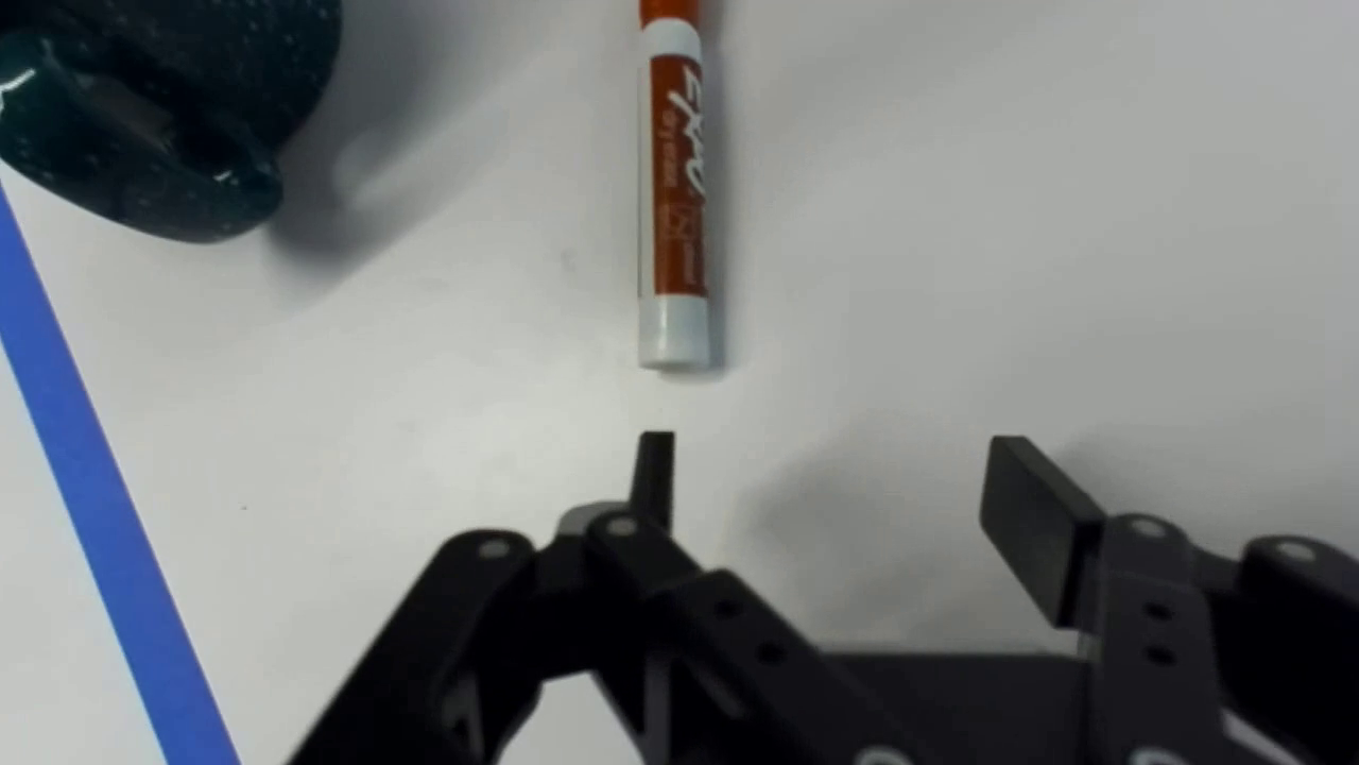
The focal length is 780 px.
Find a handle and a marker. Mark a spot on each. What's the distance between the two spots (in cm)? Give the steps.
Handle: pixel (130, 150), depth ≈ 18.2 cm
Marker: pixel (672, 283), depth ≈ 19.8 cm
Difference across the image ≈ 13.0 cm
Depth difference = 19.8 − 18.2 = 1.6 cm
Straight-line distance = √(difference across the image² + depth difference²) = √(13.0² + 1.6²) = 13.1 cm
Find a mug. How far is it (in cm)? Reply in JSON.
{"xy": [157, 88], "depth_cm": 20.0}
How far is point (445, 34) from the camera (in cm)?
24.0
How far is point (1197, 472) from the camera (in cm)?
17.8
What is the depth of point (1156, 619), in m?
0.092
